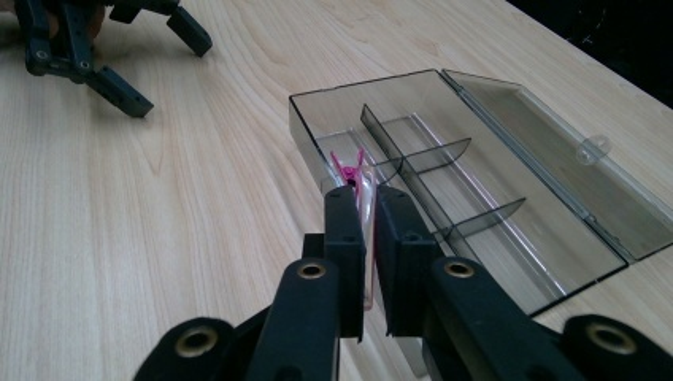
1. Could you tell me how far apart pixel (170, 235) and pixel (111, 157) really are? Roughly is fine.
Just about 83 millimetres.
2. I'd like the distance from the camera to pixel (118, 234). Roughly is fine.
Close to 210 millimetres.
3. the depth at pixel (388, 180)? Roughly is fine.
Estimated at 248 millimetres.
